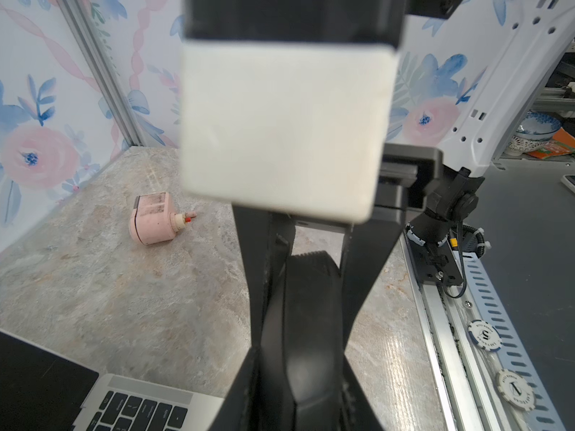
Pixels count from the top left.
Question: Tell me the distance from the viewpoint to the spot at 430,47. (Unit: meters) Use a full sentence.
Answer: The distance from the camera to the spot at 430,47 is 0.52 meters.

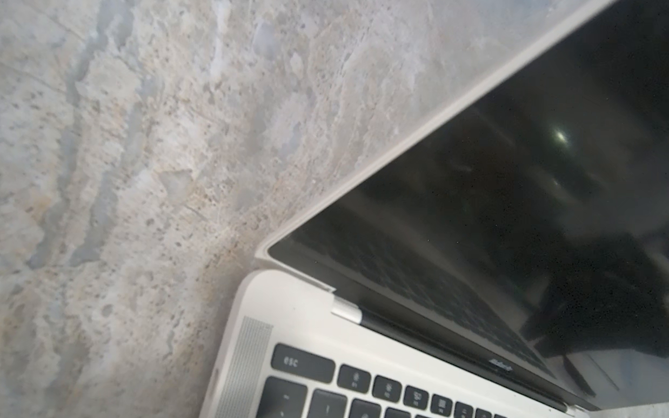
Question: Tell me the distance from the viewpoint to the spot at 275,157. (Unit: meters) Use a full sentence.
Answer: The distance from the camera to the spot at 275,157 is 0.12 meters.

